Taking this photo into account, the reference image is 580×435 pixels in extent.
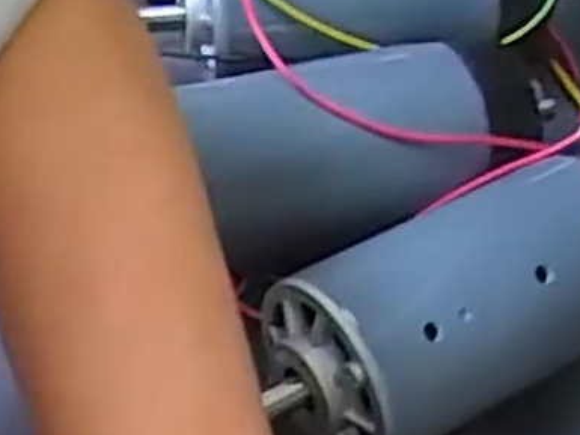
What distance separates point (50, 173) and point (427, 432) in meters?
0.177

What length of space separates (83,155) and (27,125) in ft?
0.051

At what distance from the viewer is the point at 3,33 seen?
28.8 cm

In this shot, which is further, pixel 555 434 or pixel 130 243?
pixel 555 434

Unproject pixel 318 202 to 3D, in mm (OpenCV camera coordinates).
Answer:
(11, -6, 466)

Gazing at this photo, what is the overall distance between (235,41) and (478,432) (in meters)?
0.197

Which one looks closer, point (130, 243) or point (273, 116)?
point (130, 243)

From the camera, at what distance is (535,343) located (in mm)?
414

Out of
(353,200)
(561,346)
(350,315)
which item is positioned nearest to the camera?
(350,315)

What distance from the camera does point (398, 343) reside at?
385 millimetres

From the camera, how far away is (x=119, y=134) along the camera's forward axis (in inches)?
11.71

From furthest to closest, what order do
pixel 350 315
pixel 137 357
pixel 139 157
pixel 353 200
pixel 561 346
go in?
pixel 353 200
pixel 561 346
pixel 350 315
pixel 139 157
pixel 137 357

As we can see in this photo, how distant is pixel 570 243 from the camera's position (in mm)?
411

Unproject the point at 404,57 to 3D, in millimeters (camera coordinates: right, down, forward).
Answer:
(47, -65, 480)

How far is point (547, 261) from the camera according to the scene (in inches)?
15.97

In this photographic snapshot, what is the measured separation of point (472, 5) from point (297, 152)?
122 millimetres

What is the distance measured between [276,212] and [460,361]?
109 millimetres

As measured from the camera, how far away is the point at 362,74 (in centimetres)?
47.9

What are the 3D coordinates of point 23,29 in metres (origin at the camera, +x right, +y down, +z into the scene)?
(-0.067, -0.047, 0.291)

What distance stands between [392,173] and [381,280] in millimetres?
75

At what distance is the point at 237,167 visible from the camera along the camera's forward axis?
0.448m

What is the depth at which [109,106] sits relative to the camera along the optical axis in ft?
0.972

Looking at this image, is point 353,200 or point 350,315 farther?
point 353,200
